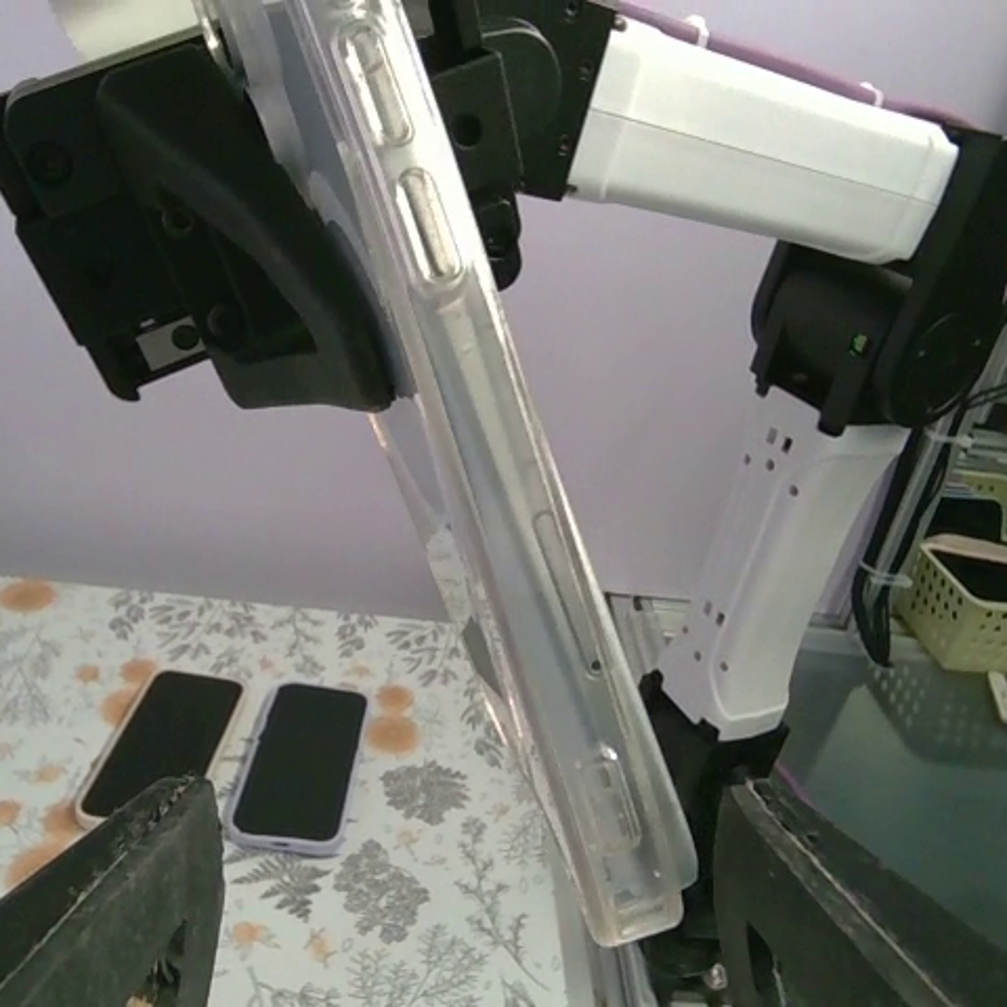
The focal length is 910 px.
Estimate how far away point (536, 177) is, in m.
0.28
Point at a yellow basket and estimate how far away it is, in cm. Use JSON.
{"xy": [972, 630], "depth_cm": 81.6}
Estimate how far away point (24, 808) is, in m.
0.58
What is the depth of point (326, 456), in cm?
81.2
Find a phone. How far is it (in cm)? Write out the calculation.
Position in the image: (292, 791)
Edge pixels: (247, 758), (350, 779)
Apparent size = sqrt((350 - 247)**2 + (779 - 758)**2) = 105 px
Real size ~ 7.3 cm
Depth = focal length * real size / apparent size = 910 * 7.3 / 105 = 63.3 cm
